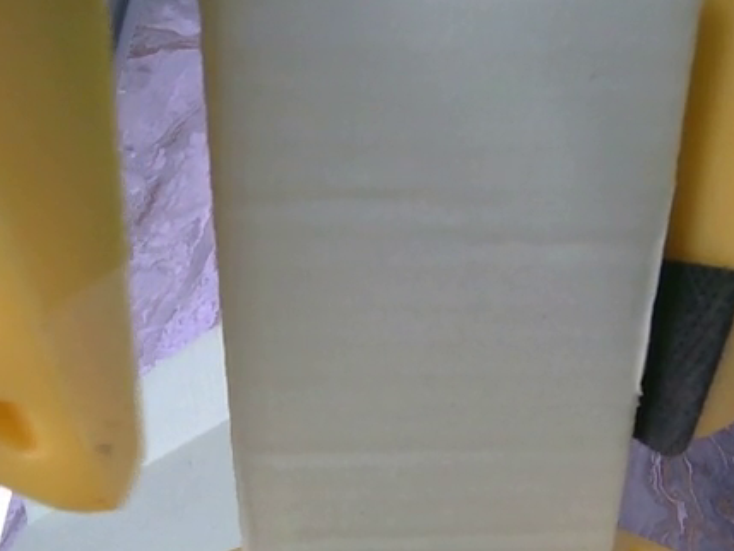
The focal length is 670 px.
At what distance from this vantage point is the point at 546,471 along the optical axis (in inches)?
2.52

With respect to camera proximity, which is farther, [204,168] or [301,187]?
[204,168]

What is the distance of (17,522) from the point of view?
26.0cm

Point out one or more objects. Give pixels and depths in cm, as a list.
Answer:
- box (438,305): 5.9 cm

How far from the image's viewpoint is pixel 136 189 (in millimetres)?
340

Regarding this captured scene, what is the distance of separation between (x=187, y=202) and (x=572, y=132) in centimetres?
29.7

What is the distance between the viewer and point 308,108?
0.175 ft

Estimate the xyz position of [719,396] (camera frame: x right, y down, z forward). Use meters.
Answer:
(0.033, 0.011, 0.061)

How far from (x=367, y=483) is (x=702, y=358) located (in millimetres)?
34

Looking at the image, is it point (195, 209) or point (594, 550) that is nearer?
point (594, 550)

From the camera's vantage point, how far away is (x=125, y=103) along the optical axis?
0.37 metres

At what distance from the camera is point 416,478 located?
0.210 feet

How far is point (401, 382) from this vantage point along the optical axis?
6.1 centimetres

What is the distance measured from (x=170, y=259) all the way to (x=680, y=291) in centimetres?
28.2

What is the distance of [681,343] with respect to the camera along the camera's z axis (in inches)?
2.38

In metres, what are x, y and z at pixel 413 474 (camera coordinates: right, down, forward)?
(0.005, 0.019, 0.064)
